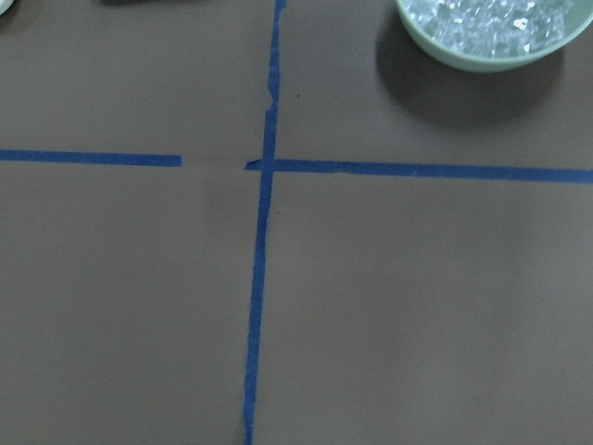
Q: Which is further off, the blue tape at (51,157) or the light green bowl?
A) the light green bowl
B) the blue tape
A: B) the blue tape
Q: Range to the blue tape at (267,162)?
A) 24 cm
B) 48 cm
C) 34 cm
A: C) 34 cm
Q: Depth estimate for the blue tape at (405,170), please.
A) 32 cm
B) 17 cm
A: A) 32 cm
